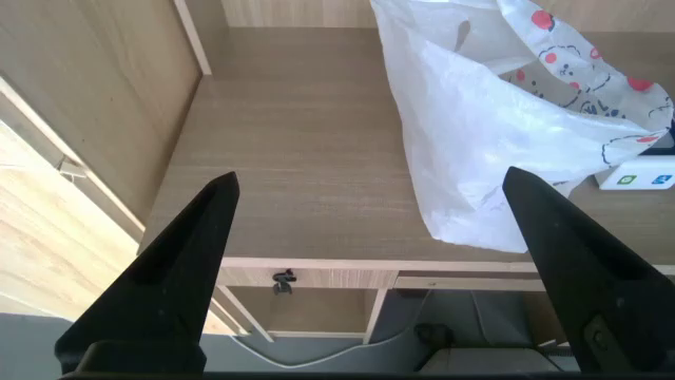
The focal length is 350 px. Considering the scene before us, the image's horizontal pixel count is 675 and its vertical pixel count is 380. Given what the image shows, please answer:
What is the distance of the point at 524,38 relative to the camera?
0.398m

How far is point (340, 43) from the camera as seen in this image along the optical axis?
0.628 meters

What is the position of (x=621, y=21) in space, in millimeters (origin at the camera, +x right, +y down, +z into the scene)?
(532, -332, 639)

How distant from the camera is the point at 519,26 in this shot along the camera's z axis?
0.397m

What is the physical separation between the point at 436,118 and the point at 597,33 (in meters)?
0.579

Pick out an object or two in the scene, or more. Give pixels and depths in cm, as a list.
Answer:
- bag (506, 127): 28.9 cm

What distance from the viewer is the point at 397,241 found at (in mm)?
414

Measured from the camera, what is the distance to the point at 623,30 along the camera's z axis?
0.653 meters

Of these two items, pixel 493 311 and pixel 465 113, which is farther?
pixel 493 311

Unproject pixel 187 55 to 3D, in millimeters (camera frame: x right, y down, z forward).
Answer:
(-227, -223, 537)

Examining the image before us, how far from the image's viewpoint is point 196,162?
47.9 cm

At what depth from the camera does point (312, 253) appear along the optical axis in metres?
0.405

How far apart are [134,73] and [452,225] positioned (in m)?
0.415

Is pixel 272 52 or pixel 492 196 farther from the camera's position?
pixel 272 52

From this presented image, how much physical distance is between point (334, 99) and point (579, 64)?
31.8 cm

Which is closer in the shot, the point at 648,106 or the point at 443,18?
the point at 648,106

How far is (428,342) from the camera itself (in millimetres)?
1004

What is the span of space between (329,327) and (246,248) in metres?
0.606
